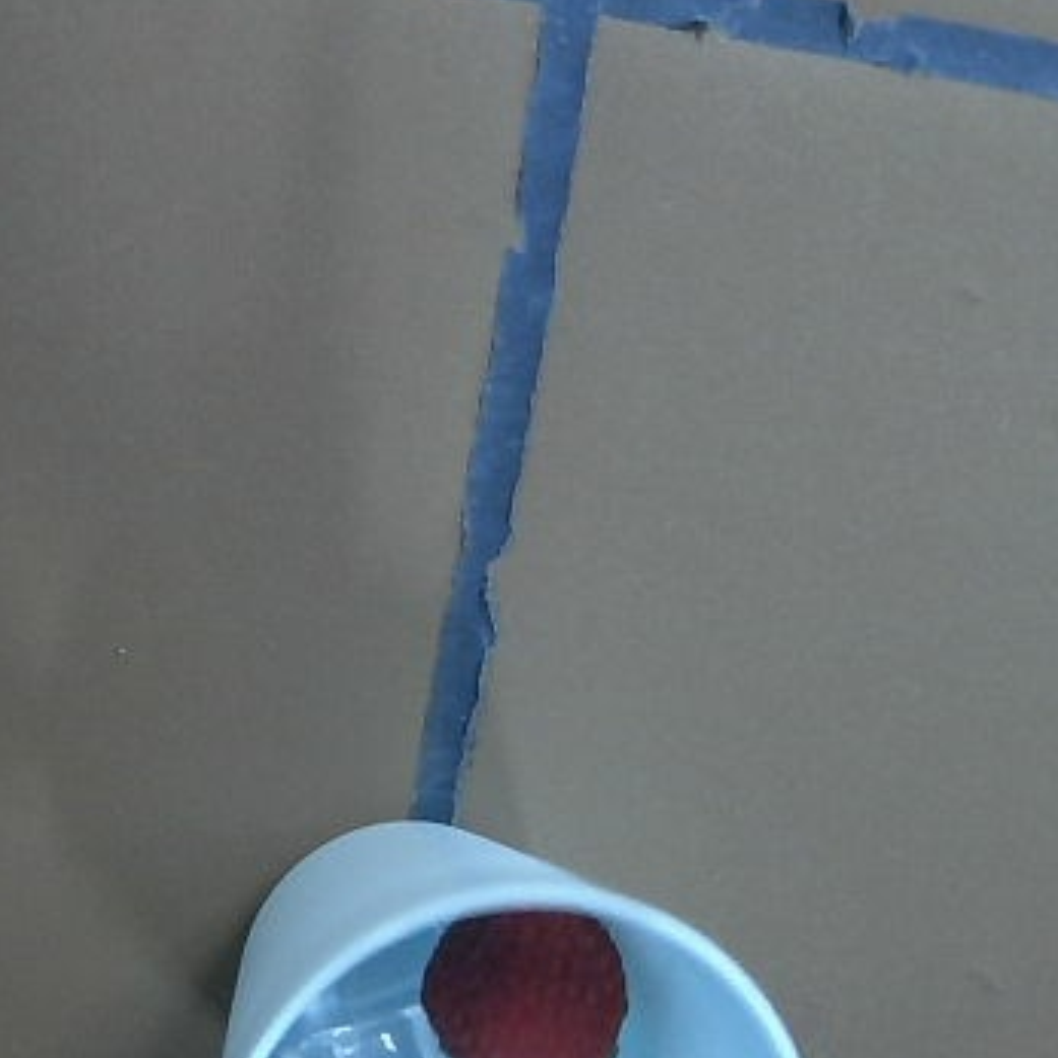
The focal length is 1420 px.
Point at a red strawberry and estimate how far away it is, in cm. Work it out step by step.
Pixel: (532, 1013)
Edge pixels: (425, 1007), (626, 1007)
Size in pixels = 626 - 425 = 201 px
Actual size: about 3.5 cm
Distance from the camera = focal length * actual size / size in pixels = 1420 * 3.5 / 201 = 24.7 cm
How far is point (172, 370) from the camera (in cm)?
24.5
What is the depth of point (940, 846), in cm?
25.9
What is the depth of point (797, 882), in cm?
25.8
